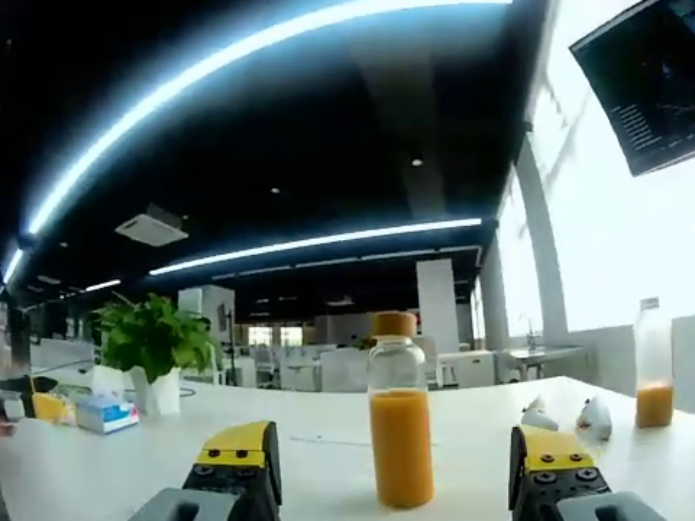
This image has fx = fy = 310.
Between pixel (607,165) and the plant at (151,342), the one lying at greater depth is pixel (607,165).
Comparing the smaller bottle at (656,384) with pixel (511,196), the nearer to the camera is the smaller bottle at (656,384).
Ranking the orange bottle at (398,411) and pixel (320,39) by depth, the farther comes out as pixel (320,39).
